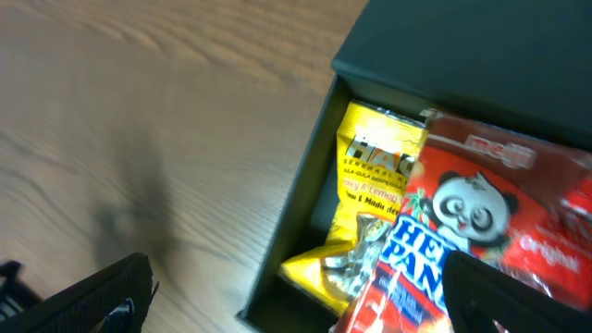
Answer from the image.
Is the yellow wrapper at (381, 139) on the gripper's right or left side? -> right
Tell me whether the hand should shift up or down, as the wrist camera sees it, to point at the red Meiji Hello Panda box at (496, 177). -> up
With respect to the gripper, is the red Meiji Hello Panda box at (496, 177) located on the left or on the right? -> right
The red Meiji Hello Panda box at (496, 177) — how far ahead of the fingertips along the approach axis? Use m. Round it. Number only. -> 0.05
In gripper-forward terms, how far away is the yellow wrapper at (381, 139) from the tips? Use m. Round it. Number only. -> 0.13
